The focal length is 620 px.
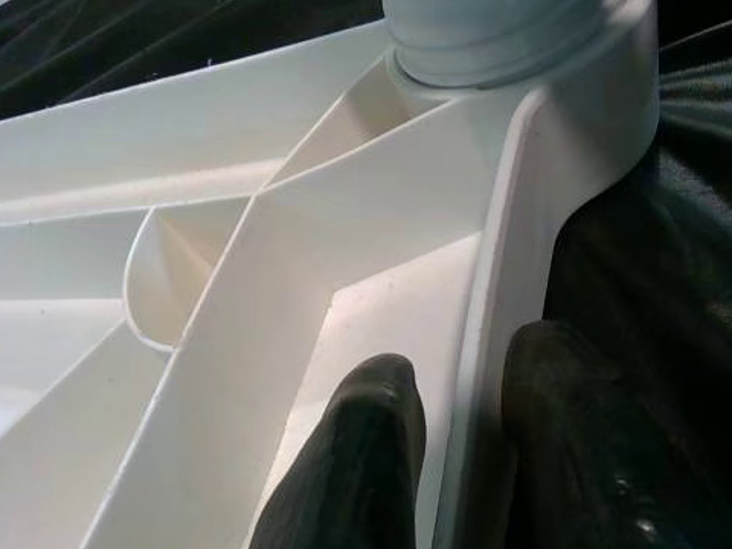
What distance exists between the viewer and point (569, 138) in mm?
135

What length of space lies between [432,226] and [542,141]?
37 millimetres

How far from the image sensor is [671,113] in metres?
0.149

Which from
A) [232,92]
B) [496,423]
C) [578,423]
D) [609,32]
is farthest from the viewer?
[232,92]

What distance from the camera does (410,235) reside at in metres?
0.155

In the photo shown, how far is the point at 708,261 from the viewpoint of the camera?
12.2 centimetres

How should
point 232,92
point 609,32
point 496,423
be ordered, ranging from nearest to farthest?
point 496,423
point 609,32
point 232,92

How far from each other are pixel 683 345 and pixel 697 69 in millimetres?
83

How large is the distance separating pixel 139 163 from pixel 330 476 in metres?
0.211

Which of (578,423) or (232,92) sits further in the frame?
(232,92)

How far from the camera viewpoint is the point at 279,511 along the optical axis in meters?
0.066

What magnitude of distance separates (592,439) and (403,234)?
0.097m

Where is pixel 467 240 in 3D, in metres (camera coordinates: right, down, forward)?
(0.025, -0.009, 0.152)

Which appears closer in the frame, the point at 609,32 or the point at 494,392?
the point at 494,392

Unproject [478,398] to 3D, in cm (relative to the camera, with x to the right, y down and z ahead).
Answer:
(1.6, 1.8, 8.6)

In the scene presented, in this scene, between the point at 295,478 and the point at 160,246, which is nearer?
the point at 295,478

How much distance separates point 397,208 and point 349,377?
7.1cm

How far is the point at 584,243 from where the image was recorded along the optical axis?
0.452ft

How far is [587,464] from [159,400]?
8.8 cm

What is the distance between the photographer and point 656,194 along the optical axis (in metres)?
0.138

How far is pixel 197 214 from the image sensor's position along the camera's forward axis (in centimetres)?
16.7

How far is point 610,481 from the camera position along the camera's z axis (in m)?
0.059

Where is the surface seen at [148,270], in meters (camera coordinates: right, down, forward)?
(-0.056, -0.001, 0.163)
